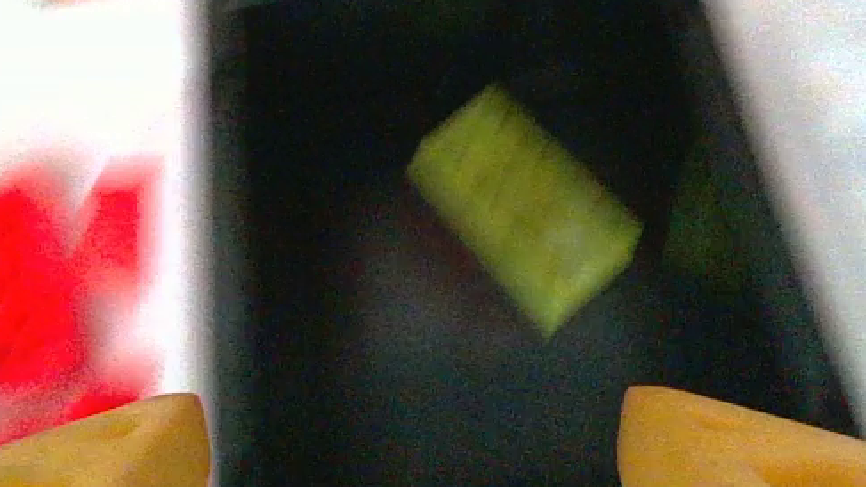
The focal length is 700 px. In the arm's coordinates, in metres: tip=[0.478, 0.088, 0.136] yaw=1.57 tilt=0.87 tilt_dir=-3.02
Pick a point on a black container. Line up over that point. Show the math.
Black container: pixel (409, 441)
Where the gripper would land: (469, 449)
Gap right in the image ≈ -0.017 m
Gap up in the image ≈ 0.002 m
Image right, in the arm's axes = (cos(yaw), sin(yaw)) = (cos(1.57), sin(1.57)) = (0.001, 1.000)
Image up, in the arm's axes = (-sin(yaw), cos(yaw)) = (-1.000, 0.001)
Move = gap right · image right + gap up · image up = -0.017 · (0.001, 1.000) + 0.002 · (-1.000, 0.001) = (-0.002, -0.017) m
Goal = tip + move = (0.478, 0.088) + (-0.002, -0.017) = (0.476, 0.071) m
Distance to move = √((-0.002)² + (-0.017)²) = 0.017 m
Already lined up (within 0.02 m)? 0.017 < 0.02, so yes
